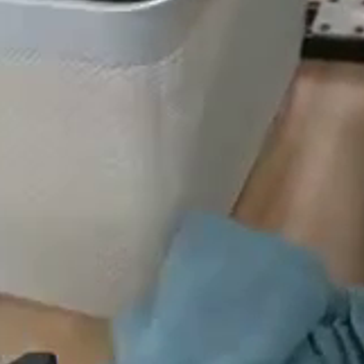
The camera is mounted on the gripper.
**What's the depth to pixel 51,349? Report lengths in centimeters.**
about 42.8 centimeters

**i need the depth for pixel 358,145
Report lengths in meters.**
about 0.586 meters

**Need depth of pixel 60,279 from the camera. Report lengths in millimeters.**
about 426 millimeters

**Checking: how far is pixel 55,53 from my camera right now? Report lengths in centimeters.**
about 31.8 centimeters

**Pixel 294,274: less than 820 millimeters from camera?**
yes

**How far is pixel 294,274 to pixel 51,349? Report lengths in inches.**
about 6.2 inches

